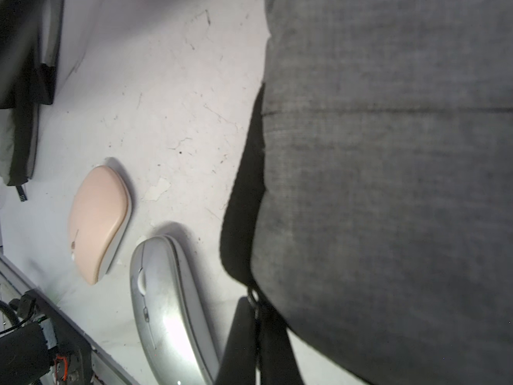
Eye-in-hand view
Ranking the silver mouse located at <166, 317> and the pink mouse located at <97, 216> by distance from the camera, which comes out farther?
the pink mouse
